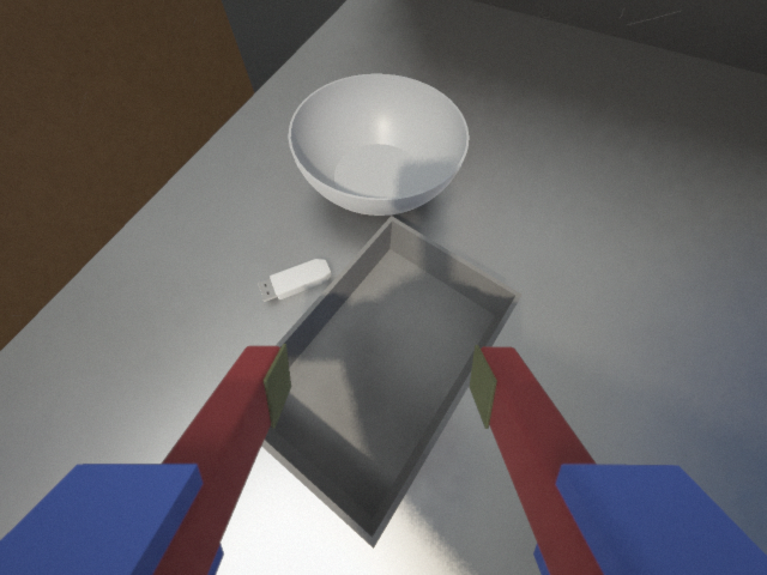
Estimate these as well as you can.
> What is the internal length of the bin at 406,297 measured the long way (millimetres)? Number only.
137
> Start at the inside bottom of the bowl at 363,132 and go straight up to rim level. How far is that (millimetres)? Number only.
43
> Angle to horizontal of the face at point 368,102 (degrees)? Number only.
64
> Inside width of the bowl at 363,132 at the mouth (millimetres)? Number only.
123
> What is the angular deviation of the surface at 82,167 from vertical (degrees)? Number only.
0
